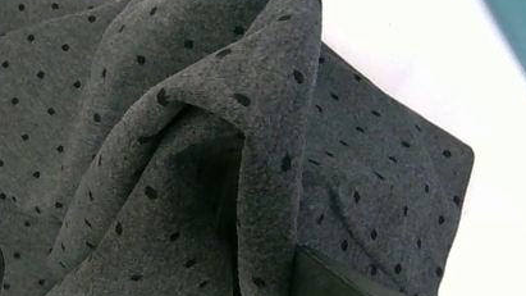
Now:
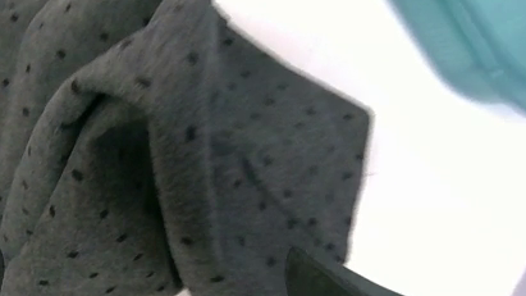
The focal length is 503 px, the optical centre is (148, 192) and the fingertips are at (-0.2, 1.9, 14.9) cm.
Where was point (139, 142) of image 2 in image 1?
[219, 161]
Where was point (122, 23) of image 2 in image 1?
[211, 30]
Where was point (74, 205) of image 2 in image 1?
[144, 225]
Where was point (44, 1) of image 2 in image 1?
[124, 4]
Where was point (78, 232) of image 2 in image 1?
[145, 254]
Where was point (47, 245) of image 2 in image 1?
[110, 265]
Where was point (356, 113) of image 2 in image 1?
[457, 150]
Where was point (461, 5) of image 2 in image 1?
out of view
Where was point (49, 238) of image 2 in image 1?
[112, 258]
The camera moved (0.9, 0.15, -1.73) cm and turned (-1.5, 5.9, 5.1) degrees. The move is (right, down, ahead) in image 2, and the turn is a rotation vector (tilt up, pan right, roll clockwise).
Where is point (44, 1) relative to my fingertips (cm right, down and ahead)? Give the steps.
Match in image 1: (124, 4)
Lens distortion: small
Corrected for the turn = (124, 4) rotated by (1.5, -5.9, -5.1) degrees = (54, -8)
Shift in x = 54 - 44 = 10 px
Pixels from centre = 54 - 148 = -94 px
Depth = (focal length * move right - pixels from centre * move ahead) / shift = (503 * 0.9 - (-94) * (-1.73)) / 10 = (452.7 - 162.62) / 10 = 290.08 / 10 = 29.0 cm
Right of the camera = (x - centre x) * depth / focal length = (44 - 148) * 29.0 / 503 = -6.0 cm
Down from the camera = (y - centre y) * depth / focal length = (1 - 192) * 29.0 / 503 = -11.0 cm
Offset = (right, down, depth) - fingertips = (-6.0, -11.0, 29.0) - (-0.2, 1.9, 14.9) = (-5.8, -12.9, 14.1) cm
Between the fingers? no
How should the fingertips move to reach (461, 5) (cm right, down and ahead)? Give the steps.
Match in image 1: out of view, so can't triangulate
Estimated depth ≈ 29.1 cm
Right of the camera ≈ 18.4 cm
Down from the camera ≈ -11.0 cm
Offset = (right, down, depth) - fingertips = (18.4, -11.0, 29.1) - (-0.2, 1.9, 14.9) = (18.6, -12.9, 14.2) cm
Between the fingers? no
